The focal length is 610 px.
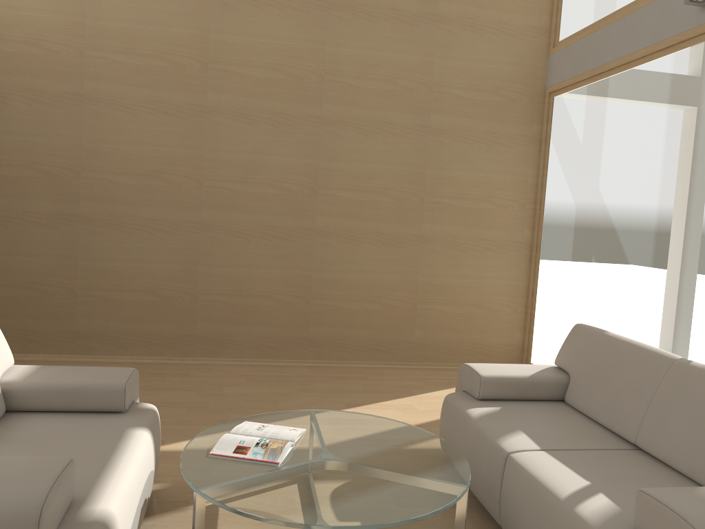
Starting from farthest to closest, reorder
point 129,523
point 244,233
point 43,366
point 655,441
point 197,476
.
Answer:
1. point 244,233
2. point 43,366
3. point 655,441
4. point 197,476
5. point 129,523

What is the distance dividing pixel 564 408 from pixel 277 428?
5.12 feet

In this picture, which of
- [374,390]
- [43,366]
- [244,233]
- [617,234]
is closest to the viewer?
[43,366]

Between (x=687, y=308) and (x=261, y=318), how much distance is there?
3.37 metres

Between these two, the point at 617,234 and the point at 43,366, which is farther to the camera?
the point at 617,234

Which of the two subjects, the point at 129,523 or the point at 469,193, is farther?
the point at 469,193

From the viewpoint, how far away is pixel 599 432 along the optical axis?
2917 millimetres

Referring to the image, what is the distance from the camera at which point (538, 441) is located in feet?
9.06

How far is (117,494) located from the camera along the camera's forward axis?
2.04 metres

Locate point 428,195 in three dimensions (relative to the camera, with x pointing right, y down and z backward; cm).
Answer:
(70, -63, -565)

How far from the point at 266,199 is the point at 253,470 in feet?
11.0

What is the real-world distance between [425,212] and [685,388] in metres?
3.32

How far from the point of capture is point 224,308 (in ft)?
17.8

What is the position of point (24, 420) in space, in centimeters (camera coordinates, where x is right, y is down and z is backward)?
(-139, 66, -259)

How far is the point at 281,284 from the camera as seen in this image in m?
5.49

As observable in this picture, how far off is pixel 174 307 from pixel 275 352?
98 centimetres

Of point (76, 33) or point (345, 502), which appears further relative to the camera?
point (76, 33)

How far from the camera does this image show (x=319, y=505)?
6.96ft

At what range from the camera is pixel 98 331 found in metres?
5.26

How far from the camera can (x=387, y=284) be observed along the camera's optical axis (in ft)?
18.6

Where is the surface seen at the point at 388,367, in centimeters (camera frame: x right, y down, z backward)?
(34, 96, -569)

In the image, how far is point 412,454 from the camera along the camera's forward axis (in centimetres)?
265

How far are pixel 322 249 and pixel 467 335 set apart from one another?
5.30 feet
